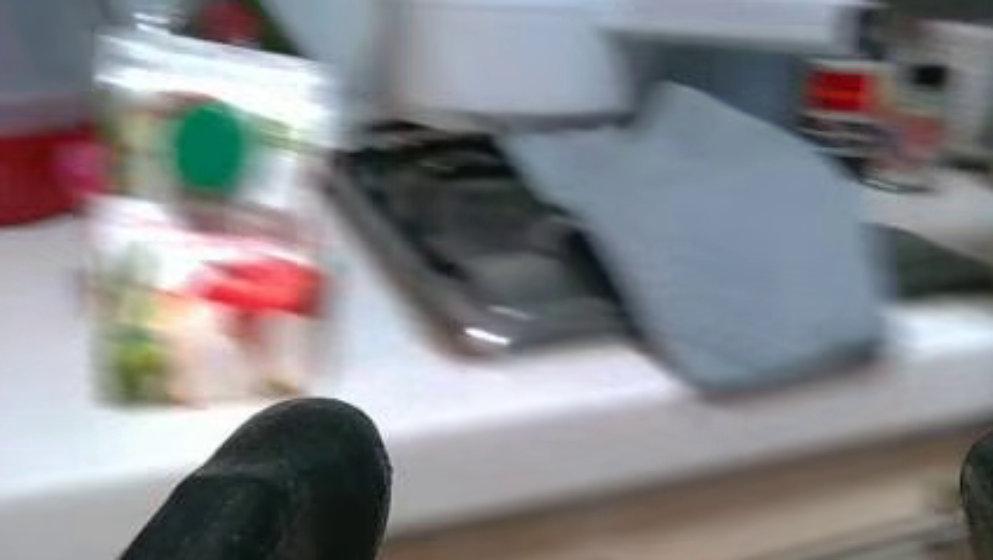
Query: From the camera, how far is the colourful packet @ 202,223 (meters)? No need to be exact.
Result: 0.31 m.
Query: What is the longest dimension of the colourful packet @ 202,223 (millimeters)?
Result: 122 mm.
